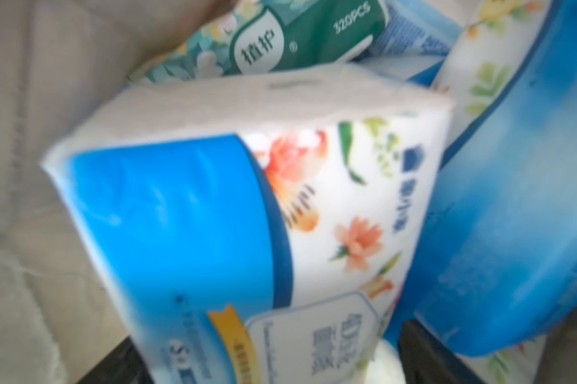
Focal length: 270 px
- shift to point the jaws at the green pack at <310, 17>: 13 mm to the right, 96 mm up.
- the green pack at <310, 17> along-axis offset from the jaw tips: 79 mm.
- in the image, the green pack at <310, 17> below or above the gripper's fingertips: Above.
